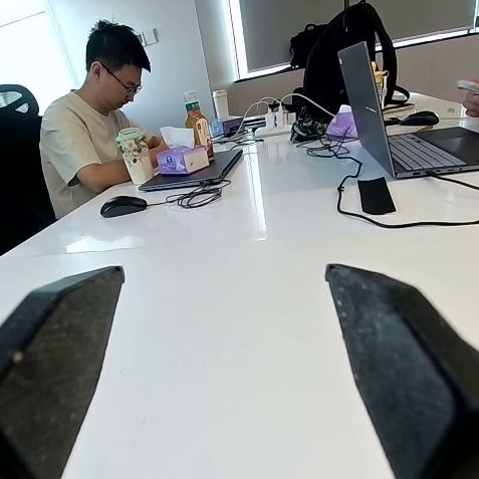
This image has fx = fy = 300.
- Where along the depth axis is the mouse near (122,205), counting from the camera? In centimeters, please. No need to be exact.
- ~69 cm
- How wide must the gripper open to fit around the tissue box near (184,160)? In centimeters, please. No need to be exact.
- ~7 cm
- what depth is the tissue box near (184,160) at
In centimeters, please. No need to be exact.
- ~81 cm
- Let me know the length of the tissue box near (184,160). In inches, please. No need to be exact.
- ~5 in
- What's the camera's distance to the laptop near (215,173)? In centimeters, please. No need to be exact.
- ~79 cm
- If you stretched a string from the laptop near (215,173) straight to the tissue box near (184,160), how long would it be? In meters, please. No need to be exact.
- ~0.09 m
